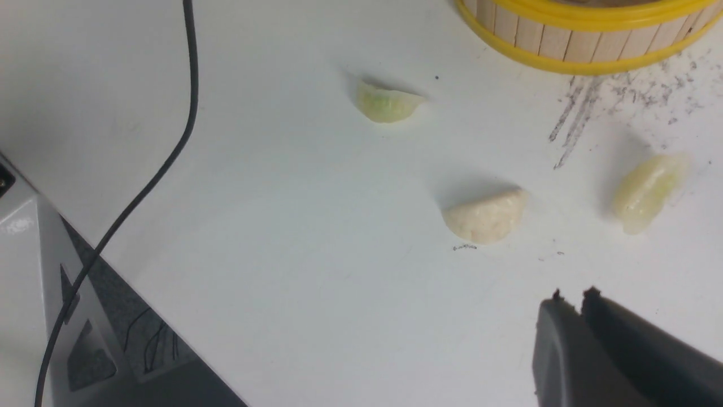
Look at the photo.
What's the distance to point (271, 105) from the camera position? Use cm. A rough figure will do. 43 cm
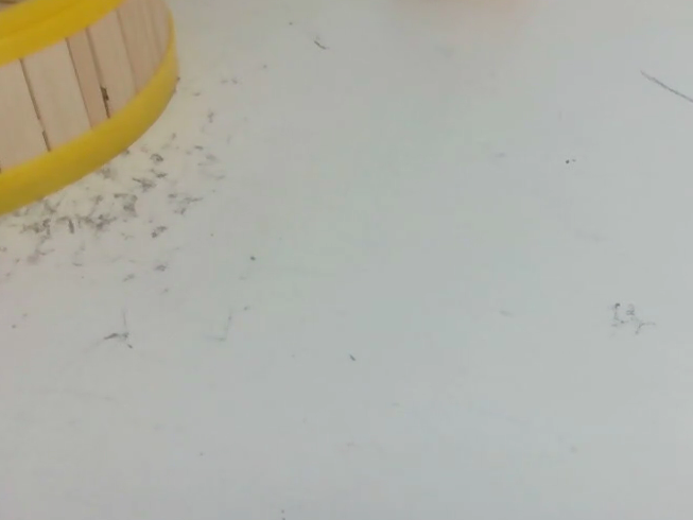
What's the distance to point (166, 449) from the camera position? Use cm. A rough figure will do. 28 cm
